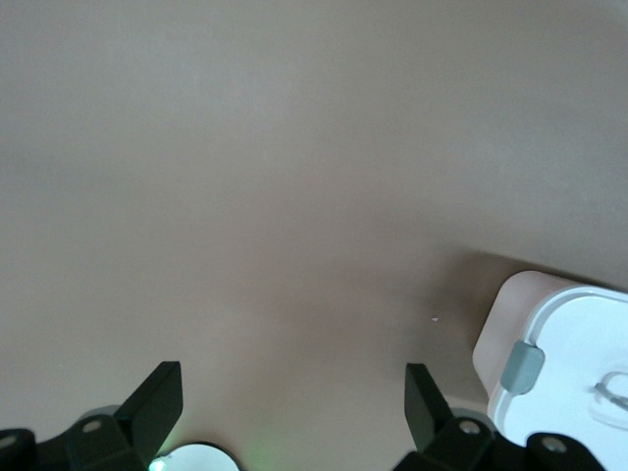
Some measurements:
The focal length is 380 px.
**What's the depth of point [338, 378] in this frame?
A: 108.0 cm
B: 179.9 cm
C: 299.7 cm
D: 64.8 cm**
D: 64.8 cm

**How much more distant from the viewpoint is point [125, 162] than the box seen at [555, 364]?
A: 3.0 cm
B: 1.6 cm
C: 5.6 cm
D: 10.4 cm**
D: 10.4 cm

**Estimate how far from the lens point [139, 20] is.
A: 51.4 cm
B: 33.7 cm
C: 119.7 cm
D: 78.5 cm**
A: 51.4 cm

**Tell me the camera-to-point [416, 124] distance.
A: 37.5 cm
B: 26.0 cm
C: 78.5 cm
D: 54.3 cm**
D: 54.3 cm

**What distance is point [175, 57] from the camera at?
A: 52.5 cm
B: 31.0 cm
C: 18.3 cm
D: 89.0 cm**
A: 52.5 cm

